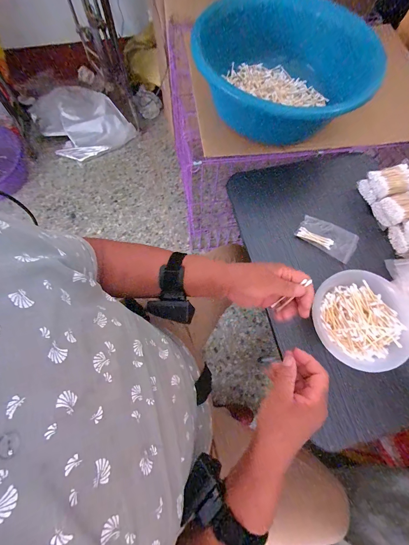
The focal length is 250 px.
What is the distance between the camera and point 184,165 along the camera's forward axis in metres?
1.182

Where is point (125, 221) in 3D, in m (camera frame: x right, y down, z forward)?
(-0.344, -0.222, 1.086)

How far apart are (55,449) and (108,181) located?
3.821ft

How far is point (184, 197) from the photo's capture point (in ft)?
3.704

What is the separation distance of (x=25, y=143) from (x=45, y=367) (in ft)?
4.400

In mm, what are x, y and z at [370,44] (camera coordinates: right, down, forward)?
(423, -580, 632)

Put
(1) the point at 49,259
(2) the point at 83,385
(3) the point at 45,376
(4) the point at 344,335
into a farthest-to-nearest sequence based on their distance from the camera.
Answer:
(4) the point at 344,335, (1) the point at 49,259, (2) the point at 83,385, (3) the point at 45,376

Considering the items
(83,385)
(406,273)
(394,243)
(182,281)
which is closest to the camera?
(83,385)

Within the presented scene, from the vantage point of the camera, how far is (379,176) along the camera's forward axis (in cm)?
52.1

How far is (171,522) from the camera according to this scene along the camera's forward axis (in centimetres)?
22.3

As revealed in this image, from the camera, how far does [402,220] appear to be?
0.500 m

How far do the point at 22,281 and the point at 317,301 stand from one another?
42.3cm

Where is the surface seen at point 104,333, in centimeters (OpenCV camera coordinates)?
(-10.0, 6.1, 24.8)

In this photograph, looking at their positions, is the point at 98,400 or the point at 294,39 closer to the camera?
the point at 98,400

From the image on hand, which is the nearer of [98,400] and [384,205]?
[98,400]

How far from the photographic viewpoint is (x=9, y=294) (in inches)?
7.37

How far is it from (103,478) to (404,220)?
0.630m

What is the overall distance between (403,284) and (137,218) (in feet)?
3.116

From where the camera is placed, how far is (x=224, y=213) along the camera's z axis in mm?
1097

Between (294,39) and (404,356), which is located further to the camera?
(294,39)

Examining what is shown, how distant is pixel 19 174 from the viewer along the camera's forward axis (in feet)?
3.779

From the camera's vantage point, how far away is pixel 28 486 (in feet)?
0.500

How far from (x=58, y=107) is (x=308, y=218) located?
1219 millimetres
